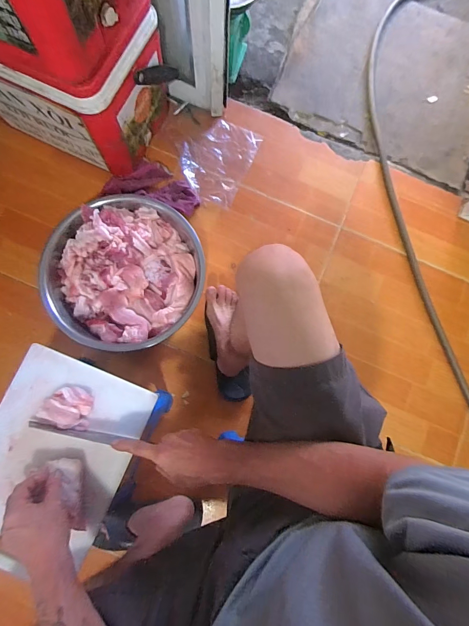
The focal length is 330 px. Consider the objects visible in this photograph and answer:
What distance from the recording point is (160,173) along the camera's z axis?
3.002 ft

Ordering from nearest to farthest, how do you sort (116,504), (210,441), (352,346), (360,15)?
1. (210,441)
2. (116,504)
3. (352,346)
4. (360,15)

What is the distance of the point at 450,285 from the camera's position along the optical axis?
919 mm

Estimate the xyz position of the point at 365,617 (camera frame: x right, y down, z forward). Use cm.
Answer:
(9.0, 20.9, 22.6)

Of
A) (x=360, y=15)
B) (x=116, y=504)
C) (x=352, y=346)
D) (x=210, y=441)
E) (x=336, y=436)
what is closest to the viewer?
(x=336, y=436)

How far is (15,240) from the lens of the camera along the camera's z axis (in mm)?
931

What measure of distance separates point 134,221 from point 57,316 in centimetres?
28.6

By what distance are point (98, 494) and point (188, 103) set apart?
99.2 cm

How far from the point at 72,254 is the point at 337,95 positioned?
910mm

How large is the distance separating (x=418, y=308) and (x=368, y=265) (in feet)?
0.581

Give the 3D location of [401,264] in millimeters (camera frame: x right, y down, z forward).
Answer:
(462, -136, 914)

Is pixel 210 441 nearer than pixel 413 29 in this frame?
Yes

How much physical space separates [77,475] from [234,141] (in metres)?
0.907

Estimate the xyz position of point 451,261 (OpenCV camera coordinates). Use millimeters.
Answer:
(612, -145, 927)

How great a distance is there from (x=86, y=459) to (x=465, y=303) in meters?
1.001

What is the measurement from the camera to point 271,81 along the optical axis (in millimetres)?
1019

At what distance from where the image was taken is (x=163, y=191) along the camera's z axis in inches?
36.40

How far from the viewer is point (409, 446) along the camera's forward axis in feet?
2.765

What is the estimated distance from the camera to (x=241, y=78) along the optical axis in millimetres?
1036

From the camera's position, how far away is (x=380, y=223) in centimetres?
92.9

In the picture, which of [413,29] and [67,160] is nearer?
[67,160]

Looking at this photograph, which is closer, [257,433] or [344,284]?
[257,433]

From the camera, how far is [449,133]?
3.203 ft
